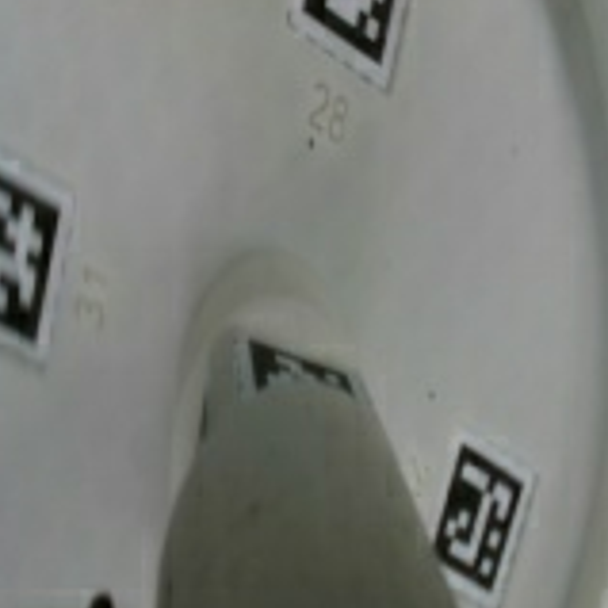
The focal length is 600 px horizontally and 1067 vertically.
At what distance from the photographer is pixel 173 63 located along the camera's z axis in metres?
0.139

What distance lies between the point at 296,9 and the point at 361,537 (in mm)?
92

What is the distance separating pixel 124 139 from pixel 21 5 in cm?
2.5

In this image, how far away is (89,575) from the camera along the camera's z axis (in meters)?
0.153

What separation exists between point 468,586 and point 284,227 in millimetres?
78

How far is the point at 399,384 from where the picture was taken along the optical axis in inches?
6.16

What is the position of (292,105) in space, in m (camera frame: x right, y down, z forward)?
(-0.003, -0.026, 0.143)

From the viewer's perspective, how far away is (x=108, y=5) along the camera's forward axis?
0.135m

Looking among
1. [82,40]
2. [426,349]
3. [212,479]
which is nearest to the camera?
[212,479]

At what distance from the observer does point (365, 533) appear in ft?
0.219

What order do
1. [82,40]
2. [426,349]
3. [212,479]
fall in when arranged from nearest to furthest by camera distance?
1. [212,479]
2. [82,40]
3. [426,349]

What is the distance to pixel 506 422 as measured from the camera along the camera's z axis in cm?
16.2

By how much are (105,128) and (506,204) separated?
9.8 cm

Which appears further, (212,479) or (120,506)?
(120,506)

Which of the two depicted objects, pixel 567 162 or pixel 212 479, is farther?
pixel 567 162

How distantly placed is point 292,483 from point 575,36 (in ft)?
0.365

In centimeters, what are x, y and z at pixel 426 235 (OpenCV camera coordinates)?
(3.1, -1.0, 15.2)

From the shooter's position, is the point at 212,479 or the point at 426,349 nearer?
the point at 212,479

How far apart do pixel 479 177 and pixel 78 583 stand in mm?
116

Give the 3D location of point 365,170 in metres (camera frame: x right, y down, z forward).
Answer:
(0.015, -0.018, 0.148)

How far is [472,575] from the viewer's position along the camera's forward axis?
167 mm

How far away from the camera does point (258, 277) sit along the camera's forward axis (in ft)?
0.472

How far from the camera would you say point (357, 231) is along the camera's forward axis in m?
0.149
